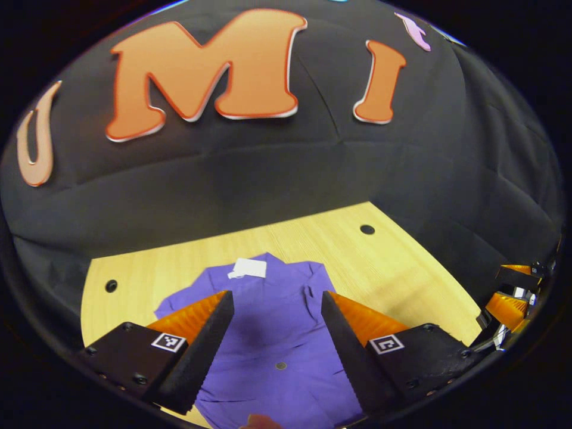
Can you tell how far the purple garment near (x=280, y=333) is from the camera?
33.1 centimetres
is the point at (x=305, y=180) behind the point at (x=270, y=140) depth-wise
yes
how far away is the white tag near (x=249, y=268) from the purple garment near (x=280, y=333)
22.0 centimetres
The white tag near (x=249, y=268) and the point at (x=429, y=165): which is further from the camera?
the point at (x=429, y=165)
what is distance of the point at (x=347, y=158) to the camera
49.4 centimetres
From the camera, how far is the point at (x=138, y=266)?
45.9 centimetres
Of the two, the point at (x=330, y=248) and the point at (x=171, y=173), which is closest to the camera?
the point at (x=171, y=173)
Now find how far the point at (x=429, y=165) is from the point at (x=171, y=173).
88.2 centimetres
